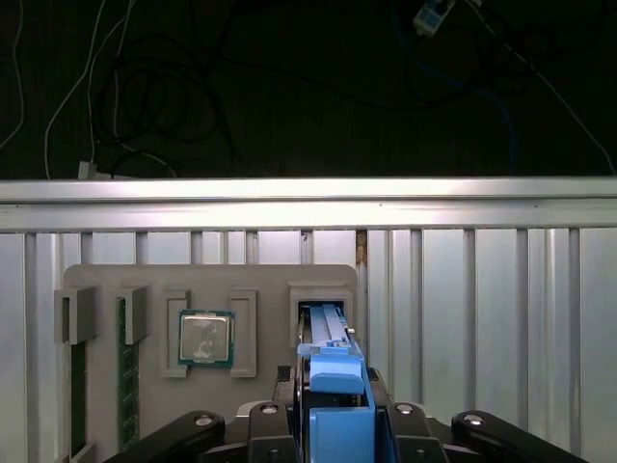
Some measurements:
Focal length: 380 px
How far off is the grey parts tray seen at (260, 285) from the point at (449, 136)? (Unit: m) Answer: 1.001
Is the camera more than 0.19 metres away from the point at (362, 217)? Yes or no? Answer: Yes.
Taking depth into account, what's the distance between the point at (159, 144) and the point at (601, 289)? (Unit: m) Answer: 1.087
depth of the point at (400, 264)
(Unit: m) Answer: 0.280
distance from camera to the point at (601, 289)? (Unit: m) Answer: 0.283
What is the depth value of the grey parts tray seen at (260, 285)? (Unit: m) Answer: 0.268
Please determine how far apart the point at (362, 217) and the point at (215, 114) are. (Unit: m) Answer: 0.934
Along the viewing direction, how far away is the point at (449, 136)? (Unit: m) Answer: 1.104
